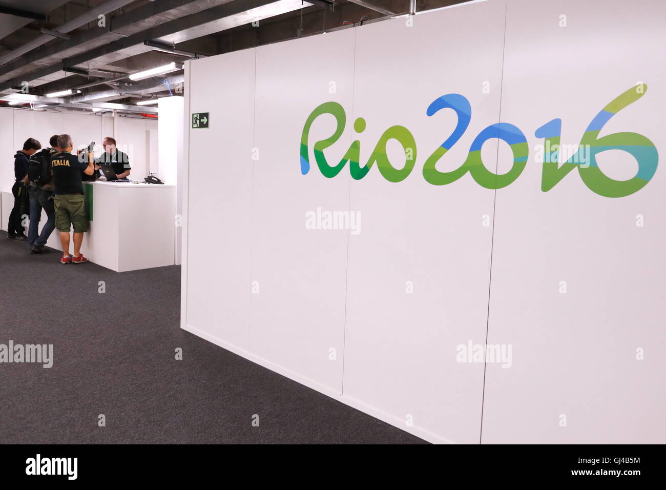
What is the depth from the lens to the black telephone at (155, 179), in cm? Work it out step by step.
Edge pixels: (144, 180), (163, 182)
Physical size across the line of sight ~ 26.0 cm
Apparent size = sqrt((163 - 144)**2 + (182 - 180)**2) = 19 px
Focal length ~ 500 px
Depth = focal length * physical size / apparent size = 500 * 26.0 / 19 = 684.2 cm
